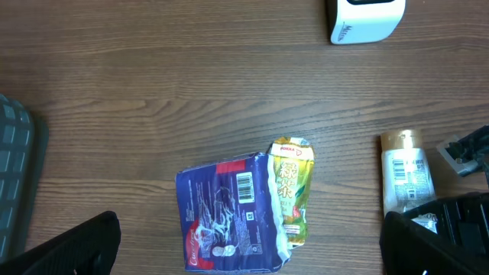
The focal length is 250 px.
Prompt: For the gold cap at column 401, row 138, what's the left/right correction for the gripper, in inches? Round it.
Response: Right by 8 inches

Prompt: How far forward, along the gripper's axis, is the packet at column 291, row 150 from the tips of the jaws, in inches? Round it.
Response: 9 inches

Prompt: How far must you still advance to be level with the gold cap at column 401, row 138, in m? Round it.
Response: 0.22 metres

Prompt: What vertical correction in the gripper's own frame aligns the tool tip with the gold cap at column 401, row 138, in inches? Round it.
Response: Down by 3 inches

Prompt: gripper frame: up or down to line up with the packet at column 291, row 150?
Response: Down

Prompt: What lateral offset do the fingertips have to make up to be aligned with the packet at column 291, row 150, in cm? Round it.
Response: Right by 6 centimetres

